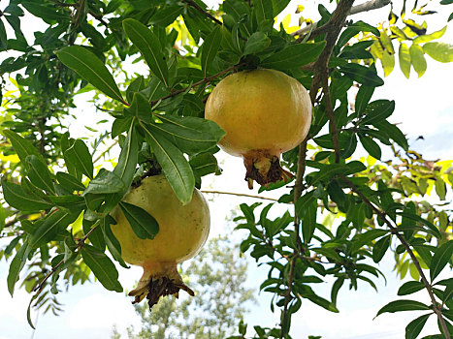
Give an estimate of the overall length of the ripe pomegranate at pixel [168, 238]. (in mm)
103
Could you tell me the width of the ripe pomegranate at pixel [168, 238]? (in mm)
73
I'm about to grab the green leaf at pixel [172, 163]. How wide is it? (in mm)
17
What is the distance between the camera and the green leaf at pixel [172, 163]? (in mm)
473
